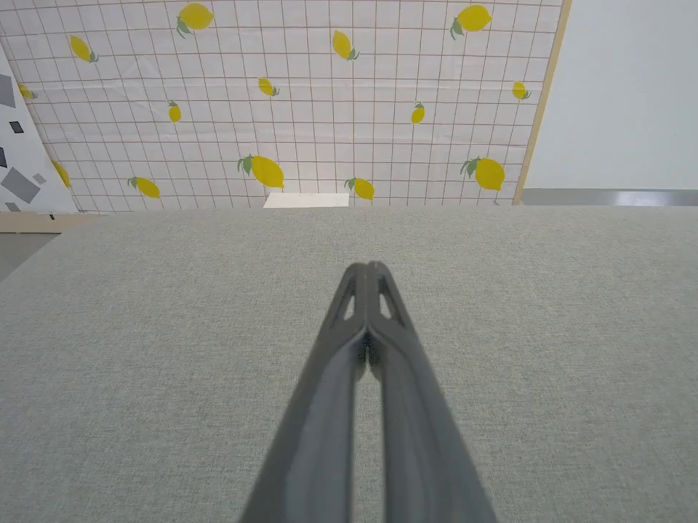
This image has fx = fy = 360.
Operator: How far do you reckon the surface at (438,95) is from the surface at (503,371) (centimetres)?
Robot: The real-world distance between the surface at (438,95) and the surface at (503,371) is approximately 75.6 centimeters.
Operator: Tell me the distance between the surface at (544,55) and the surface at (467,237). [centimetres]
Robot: The real-world distance between the surface at (544,55) and the surface at (467,237) is approximately 66.0 centimeters.
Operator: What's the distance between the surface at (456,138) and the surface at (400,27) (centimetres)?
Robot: The distance from the surface at (456,138) to the surface at (400,27) is 28.9 centimeters.
